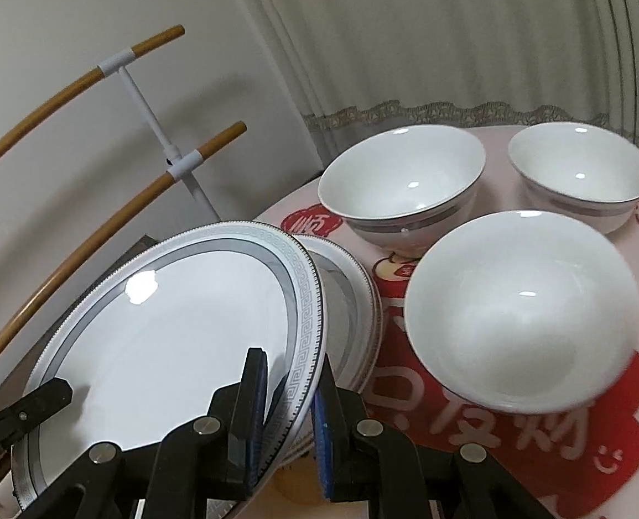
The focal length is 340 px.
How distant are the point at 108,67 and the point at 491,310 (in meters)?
1.246

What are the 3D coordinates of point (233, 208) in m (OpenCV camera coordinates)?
(-0.427, -0.257, 1.648)

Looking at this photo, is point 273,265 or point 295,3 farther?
point 295,3

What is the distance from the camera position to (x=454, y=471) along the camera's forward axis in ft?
0.203

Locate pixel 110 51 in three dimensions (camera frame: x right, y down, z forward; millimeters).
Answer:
(-826, -877, 1006)

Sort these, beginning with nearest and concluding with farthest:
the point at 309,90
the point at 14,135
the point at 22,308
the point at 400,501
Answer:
the point at 400,501 → the point at 14,135 → the point at 22,308 → the point at 309,90

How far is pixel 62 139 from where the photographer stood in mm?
970

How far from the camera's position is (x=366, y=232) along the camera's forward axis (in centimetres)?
22.3

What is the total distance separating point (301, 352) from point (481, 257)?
118mm

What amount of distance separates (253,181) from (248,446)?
5.584ft

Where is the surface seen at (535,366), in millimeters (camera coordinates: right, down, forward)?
(116, 54, 147)

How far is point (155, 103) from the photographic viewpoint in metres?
1.222

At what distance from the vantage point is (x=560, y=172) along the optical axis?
215 millimetres

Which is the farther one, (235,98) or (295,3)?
(235,98)

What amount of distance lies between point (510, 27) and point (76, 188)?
5.326 ft

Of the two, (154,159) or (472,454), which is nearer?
(472,454)

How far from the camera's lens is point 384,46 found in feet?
3.527

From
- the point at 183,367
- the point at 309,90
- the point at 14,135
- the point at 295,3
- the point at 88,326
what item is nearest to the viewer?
the point at 183,367

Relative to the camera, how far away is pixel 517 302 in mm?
168

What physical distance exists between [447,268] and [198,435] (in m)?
0.147

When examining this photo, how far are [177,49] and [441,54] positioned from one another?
3.552ft

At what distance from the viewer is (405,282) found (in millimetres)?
241

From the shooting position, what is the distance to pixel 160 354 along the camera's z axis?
0.168 metres
